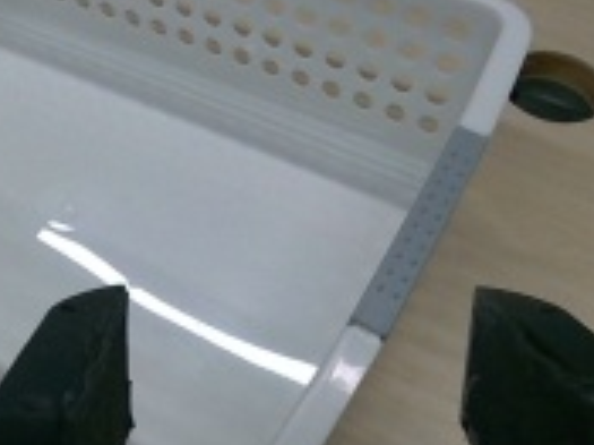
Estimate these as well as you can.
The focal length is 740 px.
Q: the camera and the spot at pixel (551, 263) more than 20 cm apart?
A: yes
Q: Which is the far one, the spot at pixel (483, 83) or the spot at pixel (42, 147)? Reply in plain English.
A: It would be the spot at pixel (42, 147).
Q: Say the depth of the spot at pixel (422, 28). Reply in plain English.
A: It's about 29.0 cm away.
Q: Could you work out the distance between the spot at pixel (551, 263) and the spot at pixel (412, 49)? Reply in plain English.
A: 10.2 cm or so.
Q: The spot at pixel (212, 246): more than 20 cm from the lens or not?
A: yes
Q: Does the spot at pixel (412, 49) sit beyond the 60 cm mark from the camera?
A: no
